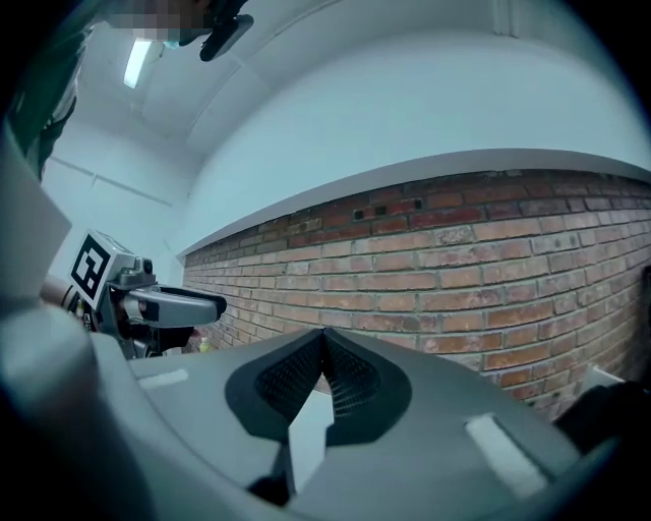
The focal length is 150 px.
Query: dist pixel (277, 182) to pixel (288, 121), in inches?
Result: approximately 18.6 in
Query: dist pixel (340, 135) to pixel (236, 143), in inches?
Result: approximately 48.0 in
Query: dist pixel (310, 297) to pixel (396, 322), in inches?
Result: approximately 11.9 in
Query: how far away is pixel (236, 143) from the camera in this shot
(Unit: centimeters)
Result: approximately 108.9 cm
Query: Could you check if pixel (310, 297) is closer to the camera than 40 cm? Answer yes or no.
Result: no
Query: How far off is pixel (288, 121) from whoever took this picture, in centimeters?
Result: approximately 68.5 cm
